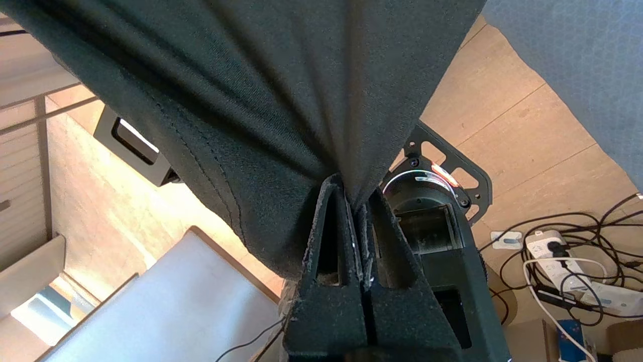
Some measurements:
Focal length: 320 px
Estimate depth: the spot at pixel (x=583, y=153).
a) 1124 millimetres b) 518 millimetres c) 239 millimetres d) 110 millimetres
a
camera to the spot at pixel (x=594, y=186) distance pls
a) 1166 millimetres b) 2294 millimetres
a
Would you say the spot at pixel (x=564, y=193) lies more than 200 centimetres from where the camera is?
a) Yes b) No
b
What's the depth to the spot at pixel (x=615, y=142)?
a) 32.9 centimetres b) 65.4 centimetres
a
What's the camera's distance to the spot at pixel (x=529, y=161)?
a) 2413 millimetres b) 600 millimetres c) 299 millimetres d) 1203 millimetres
d
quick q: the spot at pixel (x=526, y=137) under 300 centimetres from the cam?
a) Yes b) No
a
